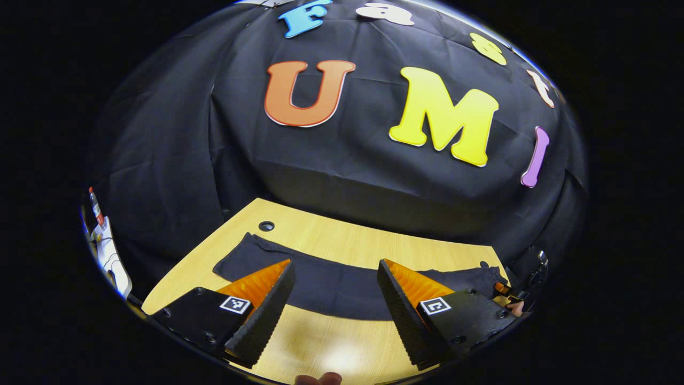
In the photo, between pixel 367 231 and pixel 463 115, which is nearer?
pixel 463 115

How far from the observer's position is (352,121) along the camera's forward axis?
45.7 centimetres

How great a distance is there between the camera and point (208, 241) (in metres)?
0.360

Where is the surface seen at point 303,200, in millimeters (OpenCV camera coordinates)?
(-136, 19, 608)

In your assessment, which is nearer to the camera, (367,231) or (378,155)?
(378,155)

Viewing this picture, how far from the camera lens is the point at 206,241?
357 mm

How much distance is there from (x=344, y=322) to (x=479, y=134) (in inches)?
25.94

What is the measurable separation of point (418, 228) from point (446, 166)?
267 millimetres

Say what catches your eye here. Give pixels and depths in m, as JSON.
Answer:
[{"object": "table", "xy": [321, 236], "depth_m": 0.498}, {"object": "jeans", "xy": [332, 283], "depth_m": 0.338}]

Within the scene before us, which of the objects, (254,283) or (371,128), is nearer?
(254,283)

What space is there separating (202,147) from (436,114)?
33.92 inches

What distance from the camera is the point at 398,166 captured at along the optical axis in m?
0.477

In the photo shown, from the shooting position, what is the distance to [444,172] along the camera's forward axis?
0.448m

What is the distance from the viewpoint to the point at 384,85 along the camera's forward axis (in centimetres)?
38.9

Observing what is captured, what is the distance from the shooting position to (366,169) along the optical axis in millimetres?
505

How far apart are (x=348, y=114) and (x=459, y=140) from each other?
13.54 inches

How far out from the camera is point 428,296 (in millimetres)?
76

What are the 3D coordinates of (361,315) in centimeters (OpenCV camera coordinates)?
(4.2, 27.5, 26.5)
